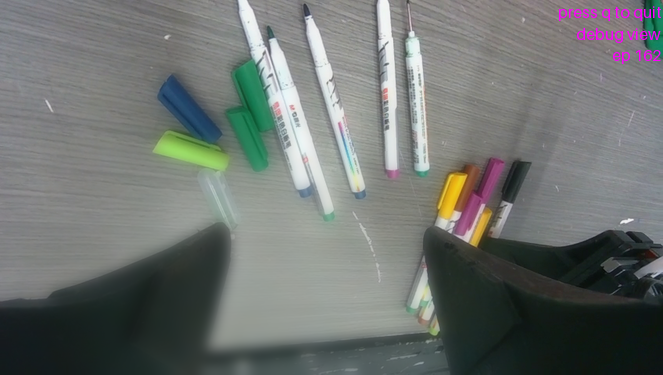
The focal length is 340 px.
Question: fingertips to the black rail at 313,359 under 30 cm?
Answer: Yes

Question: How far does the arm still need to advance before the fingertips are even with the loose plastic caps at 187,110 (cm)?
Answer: 7.1 cm

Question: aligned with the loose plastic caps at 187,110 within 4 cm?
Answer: No

